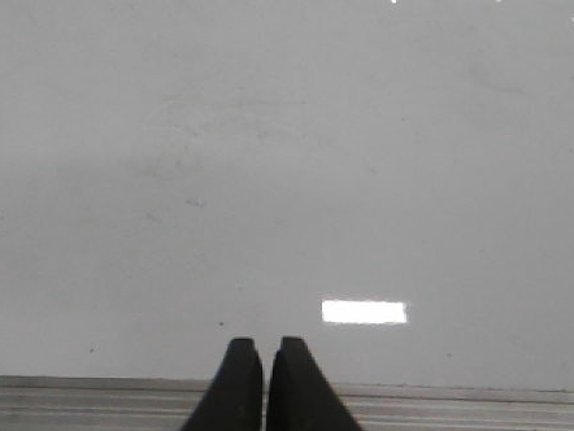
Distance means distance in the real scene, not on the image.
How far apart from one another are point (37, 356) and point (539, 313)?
0.14m

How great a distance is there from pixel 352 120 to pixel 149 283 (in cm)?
7.2

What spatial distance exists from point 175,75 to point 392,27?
2.44 inches

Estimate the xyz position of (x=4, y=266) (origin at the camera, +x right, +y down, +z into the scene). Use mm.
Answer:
(-79, 14, 177)

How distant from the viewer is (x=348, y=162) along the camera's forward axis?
0.18m

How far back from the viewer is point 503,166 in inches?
6.95

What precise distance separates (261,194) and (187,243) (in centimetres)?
2.5

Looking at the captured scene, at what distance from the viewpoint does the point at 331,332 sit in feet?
0.58

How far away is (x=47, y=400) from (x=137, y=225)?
0.175 feet

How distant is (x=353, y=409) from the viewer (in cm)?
17.4

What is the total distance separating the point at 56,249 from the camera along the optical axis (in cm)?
17.7

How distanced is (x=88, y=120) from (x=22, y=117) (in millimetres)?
19

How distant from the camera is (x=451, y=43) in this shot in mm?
178

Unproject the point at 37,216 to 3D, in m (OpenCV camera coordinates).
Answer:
(-0.070, 0.000, 0.178)

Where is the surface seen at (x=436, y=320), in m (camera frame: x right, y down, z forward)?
(0.040, 0.028, 0.175)

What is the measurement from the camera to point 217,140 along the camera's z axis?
17.8cm

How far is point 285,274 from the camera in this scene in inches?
6.95

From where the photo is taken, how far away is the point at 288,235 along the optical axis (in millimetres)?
177
